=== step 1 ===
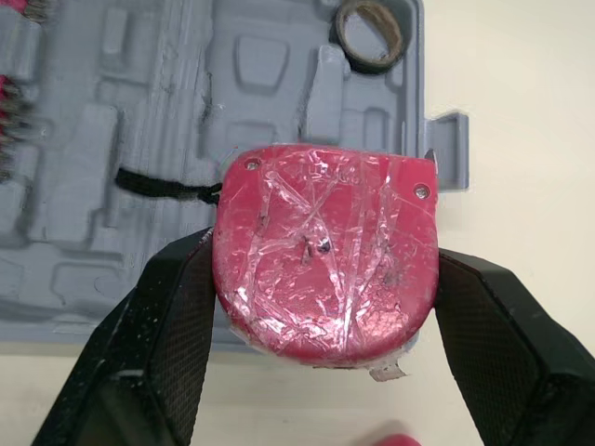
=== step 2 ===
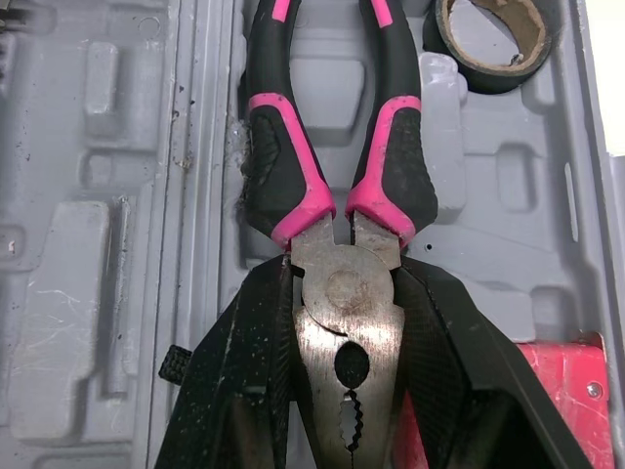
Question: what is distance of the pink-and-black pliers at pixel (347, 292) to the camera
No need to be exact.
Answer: 8cm

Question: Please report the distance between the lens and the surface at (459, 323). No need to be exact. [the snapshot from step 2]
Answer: 7cm

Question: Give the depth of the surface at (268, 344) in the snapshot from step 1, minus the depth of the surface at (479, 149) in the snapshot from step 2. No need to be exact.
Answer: -4cm

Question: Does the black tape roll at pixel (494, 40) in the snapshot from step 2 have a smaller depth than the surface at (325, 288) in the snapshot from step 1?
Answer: no

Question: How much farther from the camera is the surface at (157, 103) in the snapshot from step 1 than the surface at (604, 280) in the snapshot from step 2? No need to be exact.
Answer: 5cm

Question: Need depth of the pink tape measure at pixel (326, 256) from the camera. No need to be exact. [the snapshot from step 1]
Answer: 9cm

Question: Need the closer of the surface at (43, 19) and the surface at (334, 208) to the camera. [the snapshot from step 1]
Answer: the surface at (334, 208)

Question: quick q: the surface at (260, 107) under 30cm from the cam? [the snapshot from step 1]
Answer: yes

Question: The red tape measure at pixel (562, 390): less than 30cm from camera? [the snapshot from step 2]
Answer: yes

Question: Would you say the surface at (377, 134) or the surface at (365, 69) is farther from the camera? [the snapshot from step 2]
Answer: the surface at (365, 69)

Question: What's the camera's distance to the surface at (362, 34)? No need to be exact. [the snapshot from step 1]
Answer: 20cm

